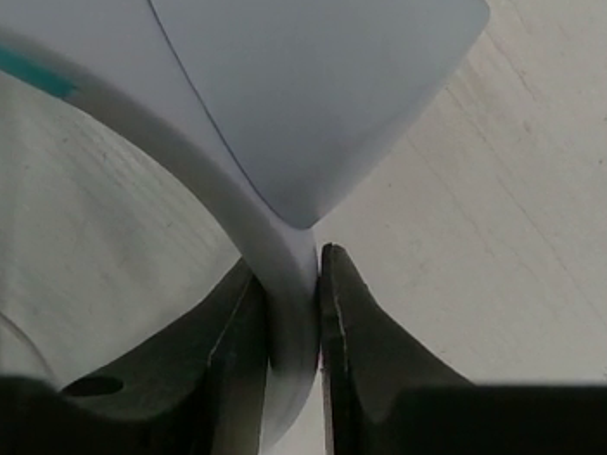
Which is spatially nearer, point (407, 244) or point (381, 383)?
point (381, 383)

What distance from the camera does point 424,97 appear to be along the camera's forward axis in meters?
0.105

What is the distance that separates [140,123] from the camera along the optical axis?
9.2 cm

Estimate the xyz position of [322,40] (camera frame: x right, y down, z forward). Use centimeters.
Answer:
(0.3, -2.8, 10.0)

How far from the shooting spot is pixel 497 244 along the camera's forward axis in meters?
0.200

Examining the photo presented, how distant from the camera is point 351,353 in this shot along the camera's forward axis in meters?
0.088

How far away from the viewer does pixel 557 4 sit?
6.48 inches

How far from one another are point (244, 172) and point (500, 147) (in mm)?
104

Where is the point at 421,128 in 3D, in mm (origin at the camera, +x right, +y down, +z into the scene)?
(31, -26, 179)

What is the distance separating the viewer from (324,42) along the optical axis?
0.100m

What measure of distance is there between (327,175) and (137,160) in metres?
0.087

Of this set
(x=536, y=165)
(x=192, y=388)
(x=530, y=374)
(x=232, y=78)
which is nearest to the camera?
(x=192, y=388)

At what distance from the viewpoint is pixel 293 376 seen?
0.128m

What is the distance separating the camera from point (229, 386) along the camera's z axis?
0.279 ft

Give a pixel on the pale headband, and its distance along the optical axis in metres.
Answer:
(102,70), 0.087 metres

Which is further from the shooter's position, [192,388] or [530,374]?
[530,374]
